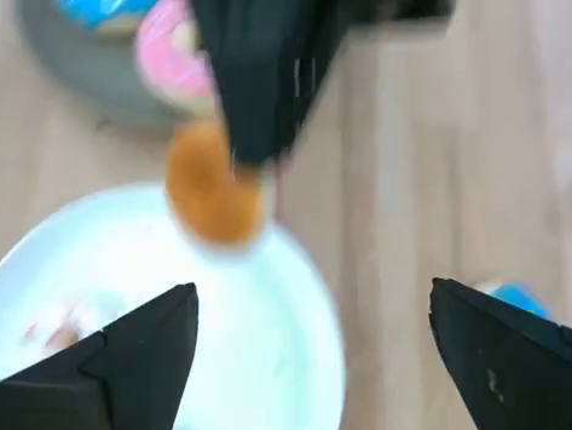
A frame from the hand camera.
In the eye-in-hand camera, the up/down gap between the gripper's aim and the white-and-pink sprinkled donut is 2.5 inches up.
With the gripper as reference, the white-and-pink sprinkled donut sits to the left.
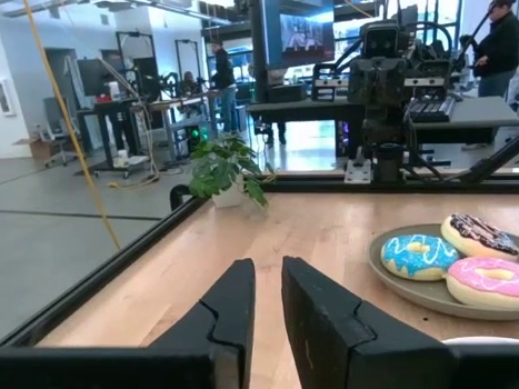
In the eye-in-hand camera, the up/down gap between the gripper's aim and the white-and-pink sprinkled donut seen at x=490, y=282 is 5.2 inches down.
With the gripper as reference, the white-and-pink sprinkled donut seen at x=490, y=282 sits to the right.
